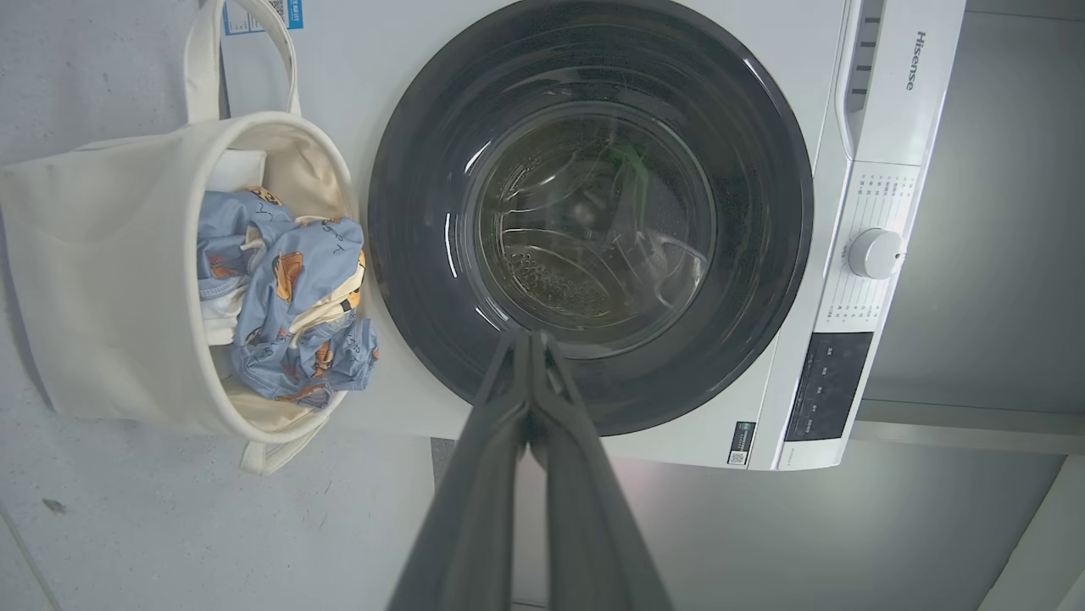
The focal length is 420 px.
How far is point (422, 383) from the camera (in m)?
0.59
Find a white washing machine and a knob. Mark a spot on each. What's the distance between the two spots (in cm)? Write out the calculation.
White washing machine: at (638, 162), depth ≈ 48.8 cm
Knob: at (876, 255), depth ≈ 46.9 cm
Difference across the image ≈ 29.2 cm
Depth difference = 48.8 - 46.9 = 1.9 cm
Distance = √(difference across the image² + depth difference²) = √(29.2² + 1.9²) = 29.3 cm
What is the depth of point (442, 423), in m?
0.61
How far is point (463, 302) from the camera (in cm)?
52.5
